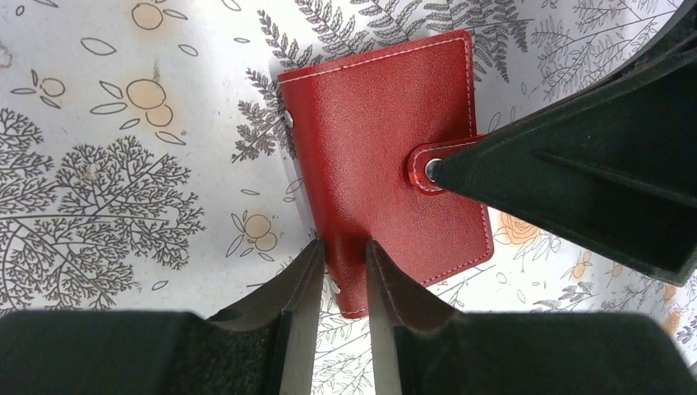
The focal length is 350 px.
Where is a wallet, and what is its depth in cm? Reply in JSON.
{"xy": [380, 103], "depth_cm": 13.4}
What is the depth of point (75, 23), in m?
0.105
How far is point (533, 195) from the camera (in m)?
0.125
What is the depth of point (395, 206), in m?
0.147
